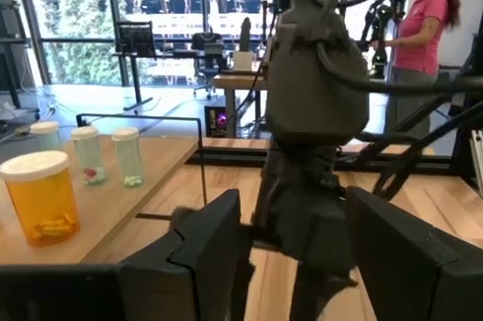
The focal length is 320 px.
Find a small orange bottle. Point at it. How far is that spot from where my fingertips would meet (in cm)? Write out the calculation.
Where the fingertips would meet: pixel (292, 202), depth ≈ 11.0 cm
Small orange bottle: pixel (34, 173), depth ≈ 23.1 cm
Forward = object depth - fingertip depth = 23.1 - 11.0 = 12.1 cm
Right of the fingertips ≈ -17.7 cm
Down from the fingertips ≈ 0.1 cm
Distance = √(forward² + right² + down²) = √(12.1² + (-17.7)² + 0.1²) = 21.4 cm
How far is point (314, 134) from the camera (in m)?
0.190
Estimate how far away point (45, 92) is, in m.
4.076
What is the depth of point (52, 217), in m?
0.257
